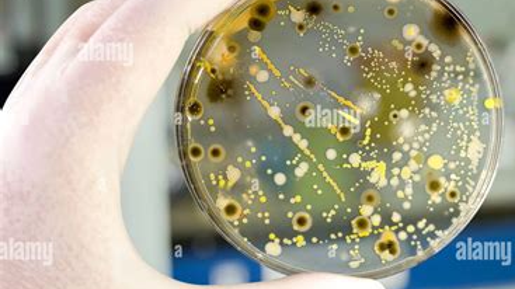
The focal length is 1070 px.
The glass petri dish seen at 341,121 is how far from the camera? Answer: about 29.8 centimetres
